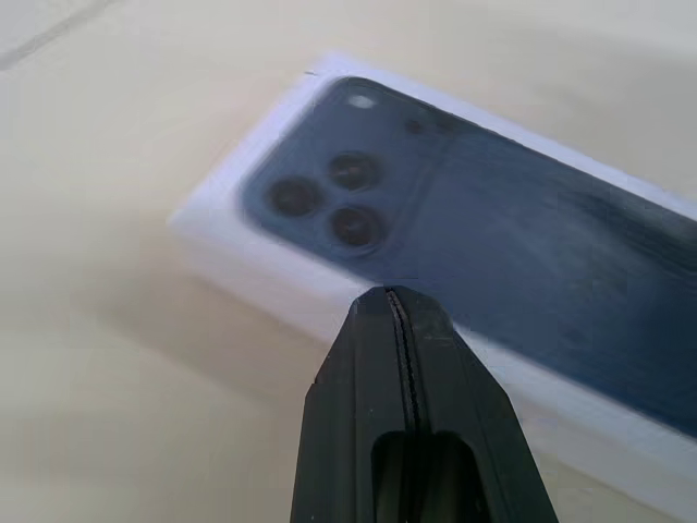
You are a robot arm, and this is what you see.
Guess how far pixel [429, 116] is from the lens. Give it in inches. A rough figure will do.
5 in
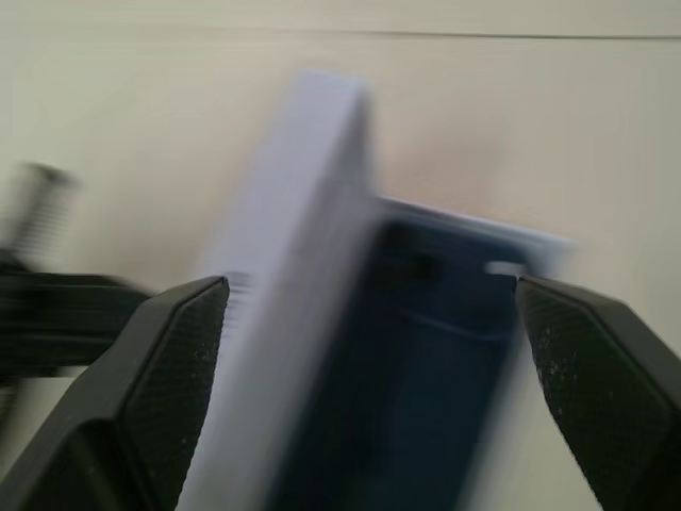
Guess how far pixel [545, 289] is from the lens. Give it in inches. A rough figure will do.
3 in
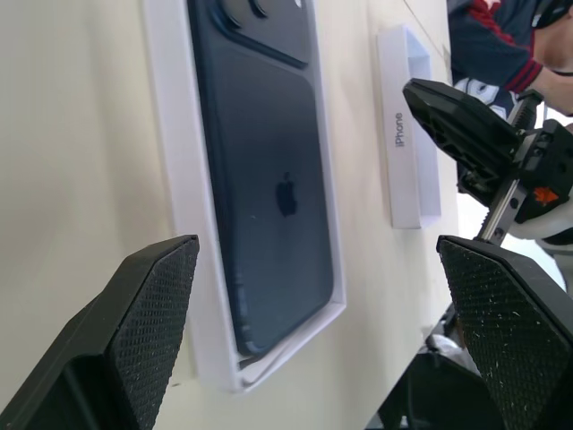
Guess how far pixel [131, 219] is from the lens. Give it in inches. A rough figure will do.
5 in
